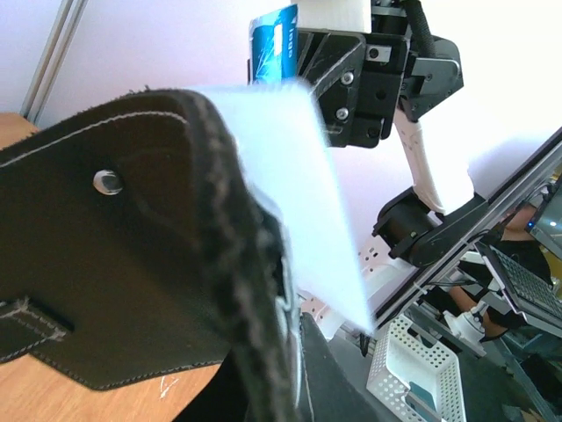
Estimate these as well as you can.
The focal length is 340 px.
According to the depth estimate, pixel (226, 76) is 75.4 centimeters from the camera.
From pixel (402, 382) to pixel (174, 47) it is 87.3 centimeters.
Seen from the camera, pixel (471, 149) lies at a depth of 73.9 centimeters.
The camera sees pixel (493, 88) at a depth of 69.4 centimeters.
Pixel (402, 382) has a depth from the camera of 72.2 centimeters.
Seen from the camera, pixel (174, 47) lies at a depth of 74.7 centimeters.
